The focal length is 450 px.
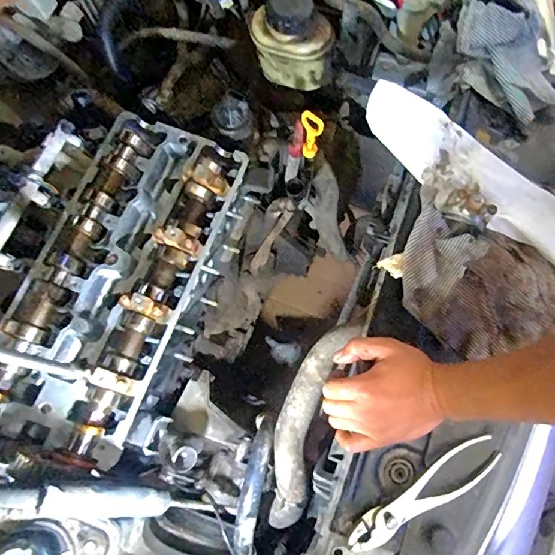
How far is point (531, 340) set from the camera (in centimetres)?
49.4

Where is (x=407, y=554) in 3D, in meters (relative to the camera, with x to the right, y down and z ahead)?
(0.140, 0.300, 0.455)

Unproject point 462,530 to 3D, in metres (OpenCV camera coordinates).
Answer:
(0.210, 0.287, 0.470)

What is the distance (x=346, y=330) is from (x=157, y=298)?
0.237m

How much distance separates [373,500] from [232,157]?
18.83 inches

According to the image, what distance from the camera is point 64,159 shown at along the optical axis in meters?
0.668

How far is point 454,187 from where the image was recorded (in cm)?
55.4

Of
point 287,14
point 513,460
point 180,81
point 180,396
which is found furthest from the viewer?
point 180,81

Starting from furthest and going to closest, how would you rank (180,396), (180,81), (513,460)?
(180,81), (180,396), (513,460)

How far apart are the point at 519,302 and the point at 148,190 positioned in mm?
510

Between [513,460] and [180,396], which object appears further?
[180,396]

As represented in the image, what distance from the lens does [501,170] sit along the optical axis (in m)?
0.552

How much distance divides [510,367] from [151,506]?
1.337 feet

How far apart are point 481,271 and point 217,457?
1.560 feet

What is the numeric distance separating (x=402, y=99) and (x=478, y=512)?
1.670 feet

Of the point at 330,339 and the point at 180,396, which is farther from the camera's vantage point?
the point at 180,396

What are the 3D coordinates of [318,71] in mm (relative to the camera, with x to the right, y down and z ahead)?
(64, -303, 676)

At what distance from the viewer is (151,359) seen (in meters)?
0.577

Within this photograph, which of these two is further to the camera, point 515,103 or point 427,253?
point 515,103

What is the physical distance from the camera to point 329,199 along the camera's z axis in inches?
31.46

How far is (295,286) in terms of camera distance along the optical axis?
1318 millimetres

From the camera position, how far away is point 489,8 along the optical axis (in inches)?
22.18

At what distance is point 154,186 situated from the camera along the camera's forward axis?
0.666 metres
